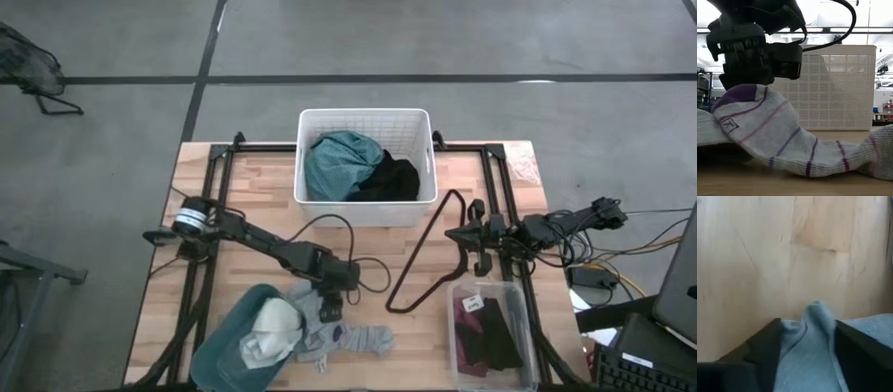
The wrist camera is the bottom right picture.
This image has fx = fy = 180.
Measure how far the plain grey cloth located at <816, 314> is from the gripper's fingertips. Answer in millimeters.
10 mm
